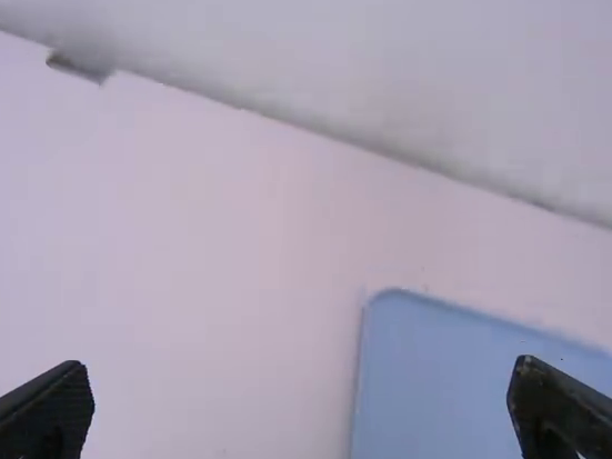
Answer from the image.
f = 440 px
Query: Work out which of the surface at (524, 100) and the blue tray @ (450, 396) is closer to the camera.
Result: The blue tray @ (450, 396).
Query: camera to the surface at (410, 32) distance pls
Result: 42.0 centimetres.
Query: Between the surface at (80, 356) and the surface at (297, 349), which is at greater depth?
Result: The surface at (297, 349).
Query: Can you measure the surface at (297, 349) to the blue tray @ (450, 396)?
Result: 13.6 centimetres.
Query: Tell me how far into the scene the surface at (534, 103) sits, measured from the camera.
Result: 45.5 centimetres.
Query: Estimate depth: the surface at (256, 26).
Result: 43.9 centimetres.
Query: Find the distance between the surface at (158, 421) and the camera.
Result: 30.4 centimetres.
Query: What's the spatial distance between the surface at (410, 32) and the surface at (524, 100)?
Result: 14.3 centimetres.
